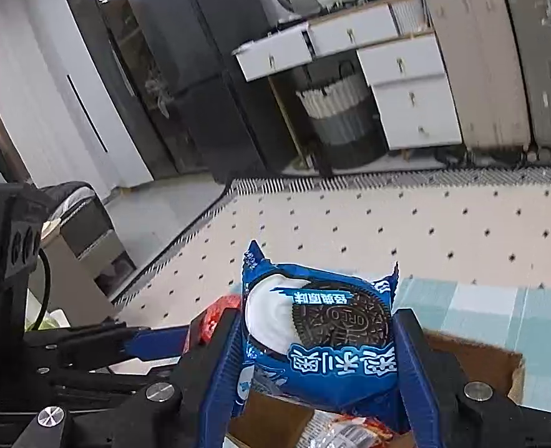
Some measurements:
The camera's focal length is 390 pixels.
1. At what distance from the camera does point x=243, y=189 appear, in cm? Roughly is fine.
228
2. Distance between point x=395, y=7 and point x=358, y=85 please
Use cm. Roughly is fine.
46
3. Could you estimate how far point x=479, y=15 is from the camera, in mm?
1116
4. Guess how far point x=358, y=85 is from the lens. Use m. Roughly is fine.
1.71
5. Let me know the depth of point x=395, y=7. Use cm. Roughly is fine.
131
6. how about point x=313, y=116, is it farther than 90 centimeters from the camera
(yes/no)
Yes
